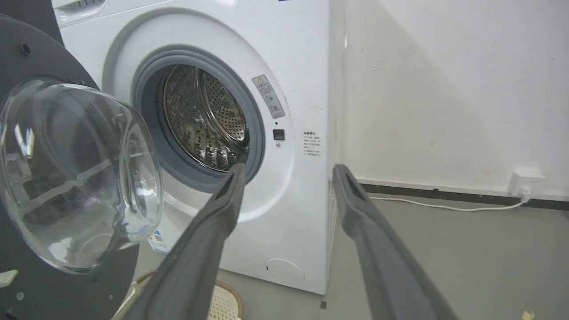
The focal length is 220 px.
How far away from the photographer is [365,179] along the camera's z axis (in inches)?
38.02

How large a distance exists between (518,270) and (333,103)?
2.538 feet

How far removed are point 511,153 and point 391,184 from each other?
423 millimetres

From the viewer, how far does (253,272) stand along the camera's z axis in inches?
24.56

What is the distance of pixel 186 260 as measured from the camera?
6.3 centimetres

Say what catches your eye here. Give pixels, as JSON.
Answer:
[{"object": "door", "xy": [67, 177]}]

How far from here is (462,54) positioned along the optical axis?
67.5 cm

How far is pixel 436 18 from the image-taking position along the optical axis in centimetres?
65.5

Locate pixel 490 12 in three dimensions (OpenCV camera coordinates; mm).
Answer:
(609, -425, 608)

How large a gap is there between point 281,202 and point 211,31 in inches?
13.63

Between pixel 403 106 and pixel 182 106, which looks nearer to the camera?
pixel 182 106

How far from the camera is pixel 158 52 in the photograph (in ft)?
1.395

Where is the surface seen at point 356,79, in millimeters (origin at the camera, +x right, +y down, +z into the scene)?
(269, -283, 803)

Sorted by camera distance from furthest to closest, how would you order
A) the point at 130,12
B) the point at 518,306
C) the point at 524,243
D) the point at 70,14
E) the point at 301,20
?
the point at 524,243
the point at 518,306
the point at 70,14
the point at 130,12
the point at 301,20

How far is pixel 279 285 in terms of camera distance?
641 millimetres

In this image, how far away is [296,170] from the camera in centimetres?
42.1

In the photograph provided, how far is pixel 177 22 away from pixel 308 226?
0.471m

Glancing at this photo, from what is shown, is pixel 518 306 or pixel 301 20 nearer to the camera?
pixel 301 20
